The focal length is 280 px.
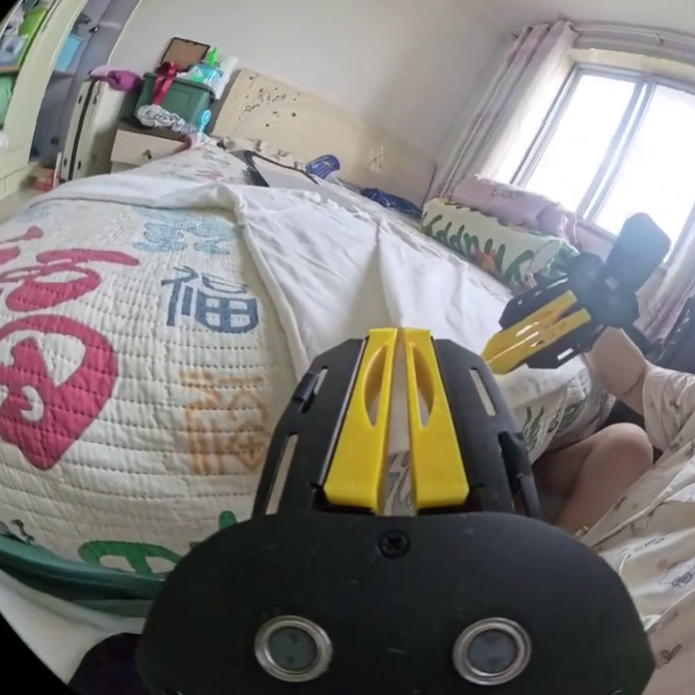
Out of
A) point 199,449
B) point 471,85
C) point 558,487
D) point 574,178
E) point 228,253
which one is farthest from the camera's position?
point 471,85

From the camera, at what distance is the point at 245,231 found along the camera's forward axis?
49.3 centimetres

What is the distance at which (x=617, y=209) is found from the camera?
1.44 meters

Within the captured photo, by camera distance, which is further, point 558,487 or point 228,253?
point 558,487

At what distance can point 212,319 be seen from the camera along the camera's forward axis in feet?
0.90

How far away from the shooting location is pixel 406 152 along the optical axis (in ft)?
9.31

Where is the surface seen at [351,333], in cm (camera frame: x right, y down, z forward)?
(0.5, -1.6, 32.0)

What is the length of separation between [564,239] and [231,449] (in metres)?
2.06

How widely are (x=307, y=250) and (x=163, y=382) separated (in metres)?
0.35

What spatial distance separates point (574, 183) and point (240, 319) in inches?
121.31

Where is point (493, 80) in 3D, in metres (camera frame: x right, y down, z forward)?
(1.517, -3.081, 1.963)

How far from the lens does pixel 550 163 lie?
1.97m

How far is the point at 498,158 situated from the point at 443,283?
8.581 feet

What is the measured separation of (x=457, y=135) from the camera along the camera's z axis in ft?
8.52

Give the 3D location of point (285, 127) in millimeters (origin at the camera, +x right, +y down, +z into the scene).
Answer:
(-740, -2173, 2286)

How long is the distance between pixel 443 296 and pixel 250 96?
3.00m

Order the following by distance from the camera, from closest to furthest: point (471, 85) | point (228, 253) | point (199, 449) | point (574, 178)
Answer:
point (199, 449) → point (228, 253) → point (574, 178) → point (471, 85)

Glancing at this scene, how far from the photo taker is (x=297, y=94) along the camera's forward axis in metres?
2.11

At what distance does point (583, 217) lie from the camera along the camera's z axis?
1.73 meters

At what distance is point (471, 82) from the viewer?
2.26m

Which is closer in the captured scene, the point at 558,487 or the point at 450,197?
the point at 558,487

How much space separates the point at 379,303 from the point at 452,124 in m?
3.77
